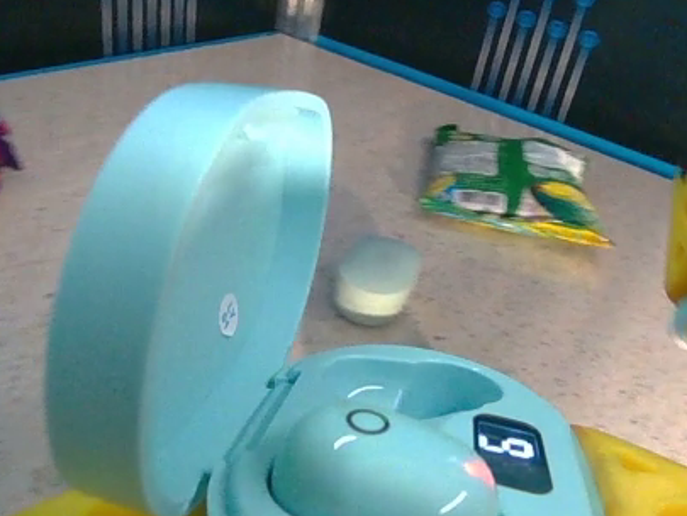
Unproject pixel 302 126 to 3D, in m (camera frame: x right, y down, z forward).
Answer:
(-0.005, -0.017, 0.086)

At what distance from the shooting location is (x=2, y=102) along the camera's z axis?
1.654ft

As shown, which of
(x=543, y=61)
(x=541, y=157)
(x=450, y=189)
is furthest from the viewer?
(x=543, y=61)

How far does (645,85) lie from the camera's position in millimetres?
662

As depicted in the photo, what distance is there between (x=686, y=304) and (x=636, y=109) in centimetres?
56.5

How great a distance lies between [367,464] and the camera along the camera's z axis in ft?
0.19

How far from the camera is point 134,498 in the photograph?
0.06m

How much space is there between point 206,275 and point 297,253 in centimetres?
2.4

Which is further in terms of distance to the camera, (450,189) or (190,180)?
(450,189)

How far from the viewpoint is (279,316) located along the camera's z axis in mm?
96

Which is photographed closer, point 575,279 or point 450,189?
point 575,279

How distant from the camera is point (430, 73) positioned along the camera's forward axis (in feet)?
2.61

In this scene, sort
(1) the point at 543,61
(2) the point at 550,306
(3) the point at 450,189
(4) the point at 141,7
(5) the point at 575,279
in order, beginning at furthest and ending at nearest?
(1) the point at 543,61
(4) the point at 141,7
(3) the point at 450,189
(5) the point at 575,279
(2) the point at 550,306

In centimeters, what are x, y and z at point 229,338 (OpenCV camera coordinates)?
(-1.4, 1.0, 8.4)

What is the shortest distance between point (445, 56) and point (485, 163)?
0.34 m

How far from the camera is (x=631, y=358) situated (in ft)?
1.18

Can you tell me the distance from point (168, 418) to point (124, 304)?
1.9 centimetres

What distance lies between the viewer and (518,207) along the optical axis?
44.7 cm

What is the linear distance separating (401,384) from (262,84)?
57.8 centimetres

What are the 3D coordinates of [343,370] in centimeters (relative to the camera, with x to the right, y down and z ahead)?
(0.0, 1.6, 9.3)

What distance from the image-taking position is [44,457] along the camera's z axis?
253mm

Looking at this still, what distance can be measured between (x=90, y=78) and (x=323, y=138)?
546mm
